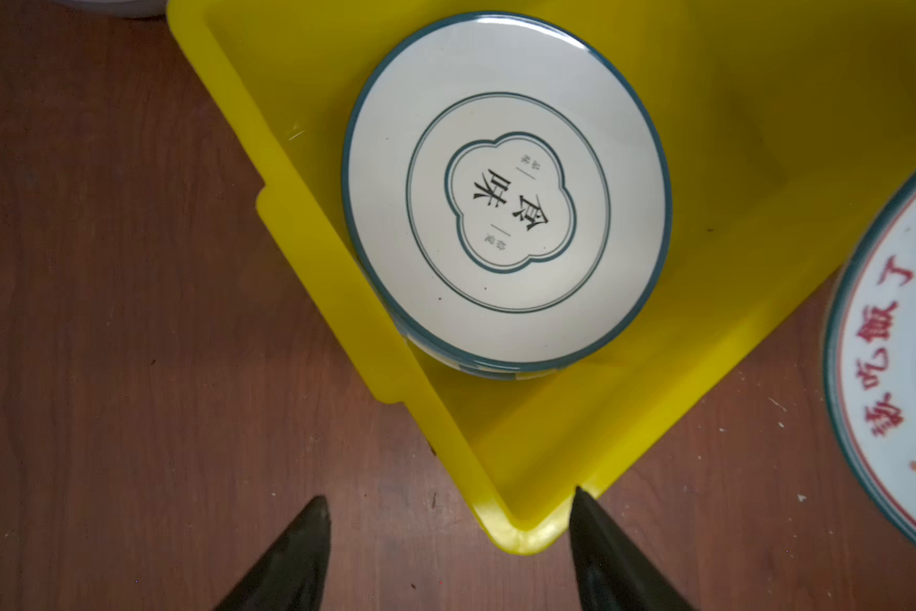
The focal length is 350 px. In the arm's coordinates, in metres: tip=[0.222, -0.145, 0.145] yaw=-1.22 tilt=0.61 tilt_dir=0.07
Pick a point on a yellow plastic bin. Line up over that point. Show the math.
Yellow plastic bin: at (799, 88)
Where the gripper would land: (408, 420)
Error right in the image ≈ 0.293 m
Error up in the image ≈ 0.227 m
Image right, in the arm's axes = (cos(yaw), sin(yaw)) = (cos(-1.22), sin(-1.22)) = (0.344, -0.939)
Image up, in the arm's axes = (-sin(yaw), cos(yaw)) = (0.939, 0.344)
Move = error right * image right + error up * image up = 0.293 * (0.344, -0.939) + 0.227 * (0.939, 0.344) = (0.314, -0.197) m
Goal = tip + move = (0.222, -0.145) + (0.314, -0.197) = (0.536, -0.342) m
Distance to move = sqrt(0.314^2 + (-0.197)^2) = 0.371 m
Already lined up (within 0.02 m)? 0.371 >= 0.02, so no
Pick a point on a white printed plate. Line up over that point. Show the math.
White printed plate: at (508, 191)
Where the gripper would land: (408, 420)
Error right in the image ≈ 0.057 m
Error up in the image ≈ 0.132 m
Image right, in the arm's axes = (cos(yaw), sin(yaw)) = (cos(-1.22), sin(-1.22)) = (0.344, -0.939)
Image up, in the arm's axes = (-sin(yaw), cos(yaw)) = (0.939, 0.344)
Move = error right * image right + error up * image up = 0.057 * (0.344, -0.939) + 0.132 * (0.939, 0.344) = (0.144, -0.008) m
Goal = tip + move = (0.222, -0.145) + (0.144, -0.008) = (0.366, -0.153) m
Distance to move = sqrt(0.144^2 + (-0.008)^2) = 0.144 m
Already lined up (within 0.02 m)? 0.144 >= 0.02, so no
